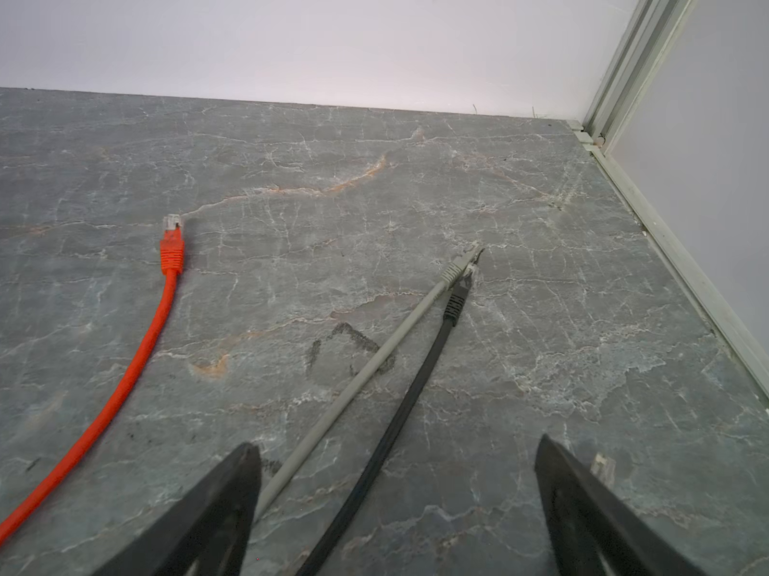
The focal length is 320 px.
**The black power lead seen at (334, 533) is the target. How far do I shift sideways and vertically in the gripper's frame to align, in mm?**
25 millimetres left / 60 millimetres down

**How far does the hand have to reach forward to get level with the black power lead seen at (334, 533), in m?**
0.013 metres

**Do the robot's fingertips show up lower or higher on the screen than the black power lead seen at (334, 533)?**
higher

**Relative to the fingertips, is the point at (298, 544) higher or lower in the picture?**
lower

